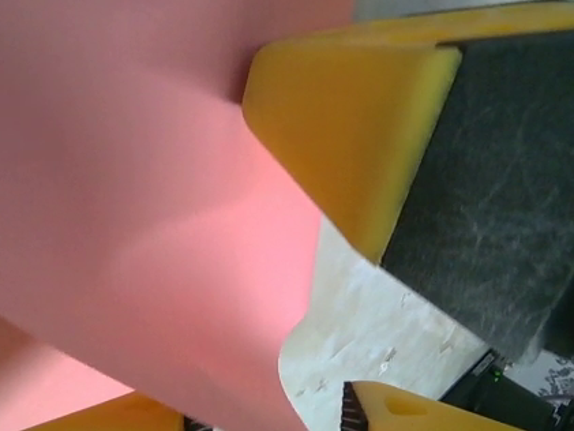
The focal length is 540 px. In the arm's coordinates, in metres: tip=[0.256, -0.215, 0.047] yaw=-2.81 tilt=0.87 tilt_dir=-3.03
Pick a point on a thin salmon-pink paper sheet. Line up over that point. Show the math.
Thin salmon-pink paper sheet: pixel (53, 40)
Going straight down, the gripper lands at: (174, 324)
Offset right in the image ≈ -0.008 m
Offset up in the image ≈ 0.059 m
Image right, in the arm's axes = (cos(yaw), sin(yaw)) = (cos(-2.81), sin(-2.81)) = (-0.946, -0.326)
Image up, in the arm's axes = (-sin(yaw), cos(yaw)) = (0.326, -0.946)
Move = offset right × image right + offset up × image up = -0.008 × (-0.946, -0.326) + 0.059 × (0.326, -0.946) = (0.027, -0.053) m
Goal = tip + move = (0.256, -0.215) + (0.027, -0.053) = (0.283, -0.268) m
Distance to move = √(0.027² + (-0.053)²) = 0.059 m
Lined up before moving (within 0.02 m)? 0.059 ≥ 0.02, so no
